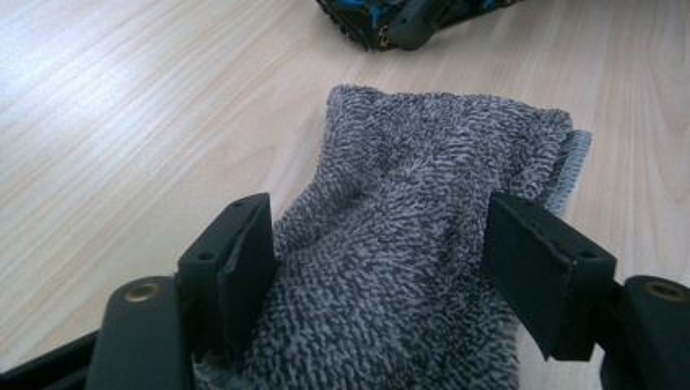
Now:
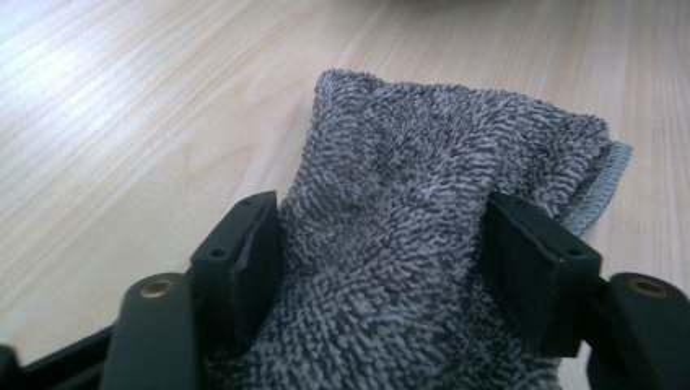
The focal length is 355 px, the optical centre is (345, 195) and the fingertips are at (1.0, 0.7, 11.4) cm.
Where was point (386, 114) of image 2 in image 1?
[385, 120]
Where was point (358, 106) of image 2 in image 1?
[363, 114]
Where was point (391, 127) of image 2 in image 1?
[390, 130]
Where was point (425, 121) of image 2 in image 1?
[416, 123]
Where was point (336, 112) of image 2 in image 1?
[347, 117]
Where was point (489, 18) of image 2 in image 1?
[480, 36]
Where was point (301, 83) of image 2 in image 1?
[317, 93]
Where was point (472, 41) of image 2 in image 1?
[465, 55]
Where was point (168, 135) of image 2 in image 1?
[207, 136]
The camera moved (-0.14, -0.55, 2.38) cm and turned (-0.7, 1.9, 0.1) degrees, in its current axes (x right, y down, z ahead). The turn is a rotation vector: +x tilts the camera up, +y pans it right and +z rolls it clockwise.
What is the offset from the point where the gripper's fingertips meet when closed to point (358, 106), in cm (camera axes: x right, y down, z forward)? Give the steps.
In image 1: (363, 114)
Lens distortion: small
With the camera's turn undone = (363, 114) rotated by (0.7, -1.9, -0.1) degrees = (351, 109)
Parallax in x = 351 - 358 = -7 px, too small to triangulate
Depth by eye ≈ 10.6 cm
Right of the camera = (x - centre x) · depth / focal length = (358 - 345) · 10.6 / 355 = 0.4 cm
Down from the camera = (y - centre y) · depth / focal length = (106 - 195) · 10.6 / 355 = -2.7 cm
Offset = (right, down, depth) - fingertips = (0.4, -2.7, 10.6) - (1.0, 0.7, 11.4) = (-0.6, -3.4, -0.8) cm
Between the fingers? no
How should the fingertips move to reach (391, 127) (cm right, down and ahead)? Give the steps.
In image 1: (390, 130)
Lens distortion: small
With the camera's turn undone = (390, 130) rotated by (0.7, -1.9, -0.1) degrees = (378, 126)
Parallax in x = 378 - 391 = -13 px
Pixels from centre = 378 - 345 = 33 px
Depth = (focal length · move right - pixels from centre · move ahead) / parallax = (355 · (-0.14) - 33 · 2.38) / (-13) = (-49.7 - 78.54) / (-13) = -128.24 / (-13) = 9.9 cm
Right of the camera = (x - centre x) · depth / focal length = (391 - 345) · 9.9 / 355 = 1.3 cm
Down from the camera = (y - centre y) · depth / focal length = (127 - 195) · 9.9 / 355 = -1.9 cm
Offset = (right, down, depth) - fingertips = (1.3, -1.9, 9.9) - (1.0, 0.7, 11.4) = (0.3, -2.6, -1.5) cm
Between the fingers? no
